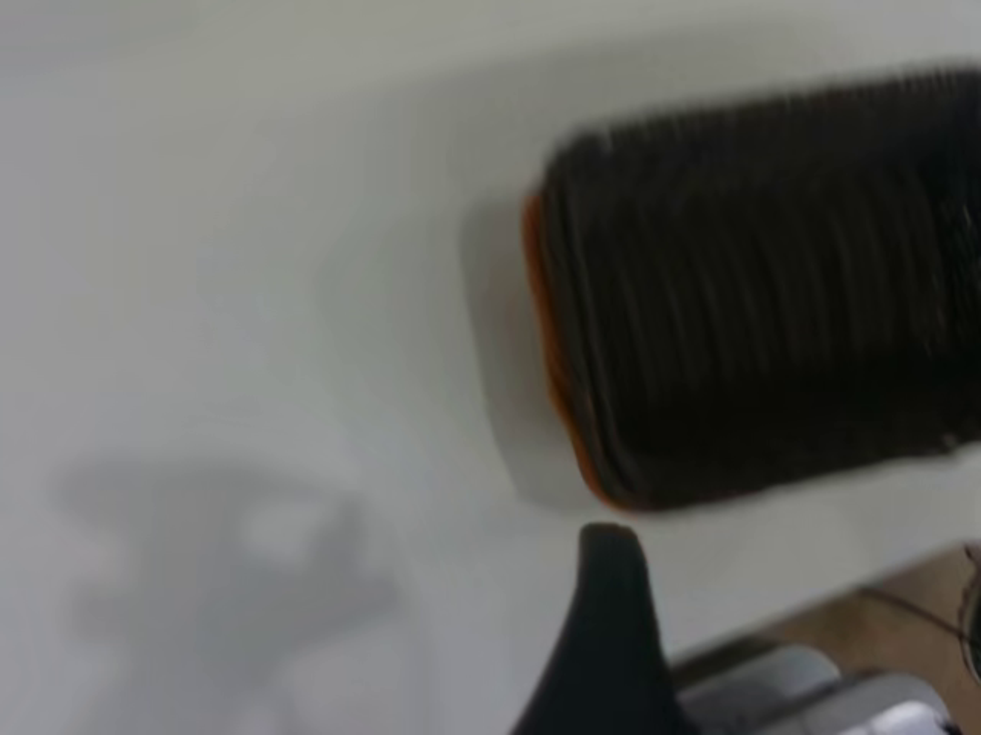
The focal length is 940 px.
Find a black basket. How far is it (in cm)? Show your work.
Position in the image: (765, 293)
Edges: (744, 102), (803, 477)
Apparent size = √((803 - 744)² + (477 - 102)²) = 380 px
Physical size ≈ 21.3 cm
Distance = focal length × physical size / apparent size = 940 × 21.3 / 380 = 52.7 cm
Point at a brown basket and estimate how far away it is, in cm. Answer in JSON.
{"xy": [736, 307], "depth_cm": 53.5}
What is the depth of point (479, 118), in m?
0.601
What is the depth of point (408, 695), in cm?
54.6
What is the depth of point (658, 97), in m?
0.635
